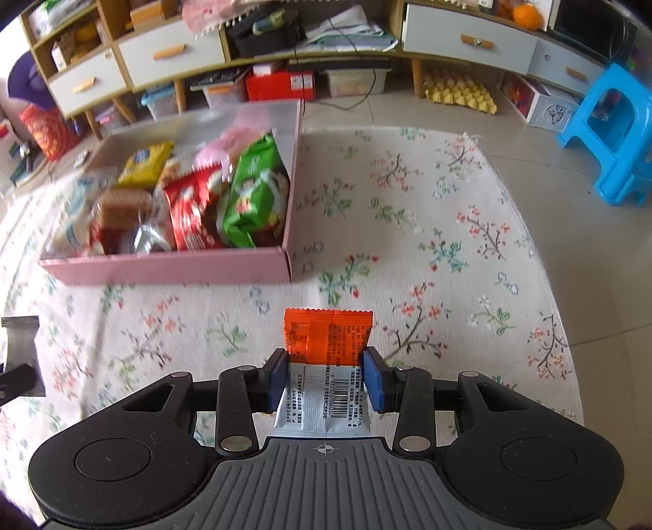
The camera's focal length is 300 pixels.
What's the distance to pixel [167, 61] from the camera position? A rough figure will do.
67 cm
Can you tell how far the orange-and-white packet at [326, 347] is from the camera? A rough figure will do.
12 cm
Would pixel [350, 237] be farther from the viewpoint than pixel [425, 144]?
no
How much farther from the viewer is pixel [441, 137] than pixel [254, 169]? A rough figure will do.
9 cm
